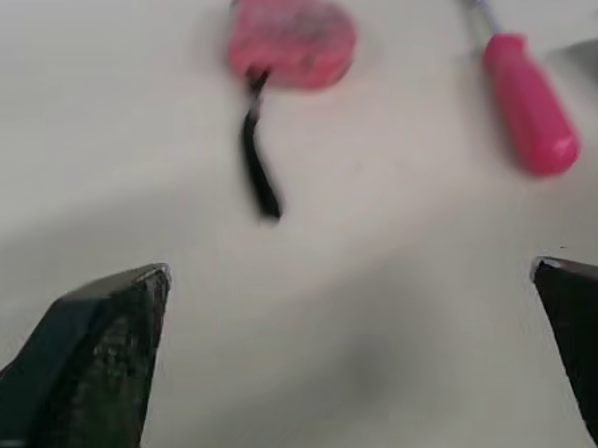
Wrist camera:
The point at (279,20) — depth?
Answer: 0.223 meters.
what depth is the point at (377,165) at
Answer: Depth: 0.186 meters.
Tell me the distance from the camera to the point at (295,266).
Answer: It's roughly 0.153 meters from the lens.
